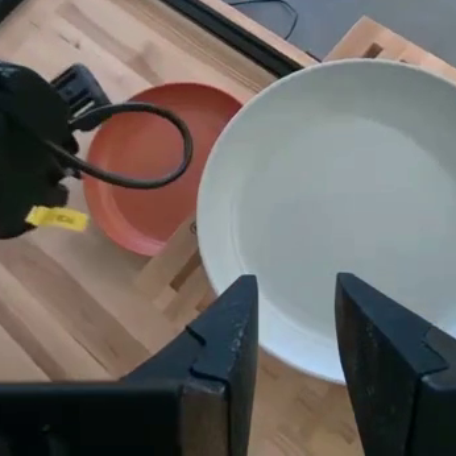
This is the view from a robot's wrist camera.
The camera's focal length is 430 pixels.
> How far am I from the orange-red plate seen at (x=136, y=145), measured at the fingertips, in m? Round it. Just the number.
0.42
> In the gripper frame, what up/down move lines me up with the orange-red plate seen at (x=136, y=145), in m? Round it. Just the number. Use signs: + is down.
0.04
